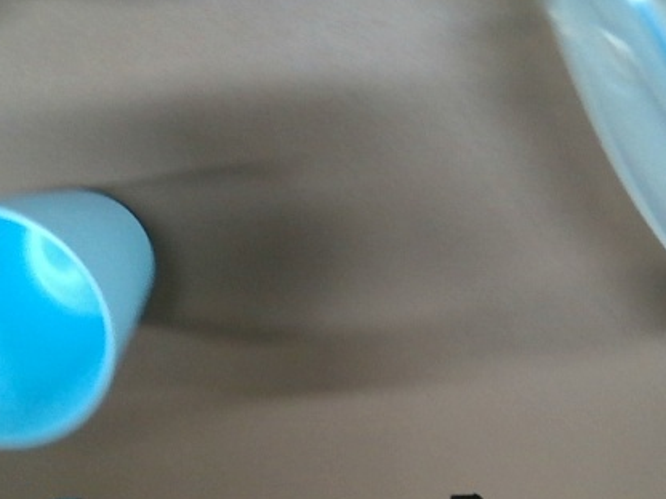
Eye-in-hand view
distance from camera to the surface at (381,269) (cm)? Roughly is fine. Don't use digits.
twenty-six centimetres
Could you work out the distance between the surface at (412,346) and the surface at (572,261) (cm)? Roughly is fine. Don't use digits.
eight centimetres
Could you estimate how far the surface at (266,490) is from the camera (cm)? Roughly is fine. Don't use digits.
twenty-nine centimetres
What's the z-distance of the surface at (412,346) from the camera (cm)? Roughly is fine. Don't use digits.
twenty-seven centimetres
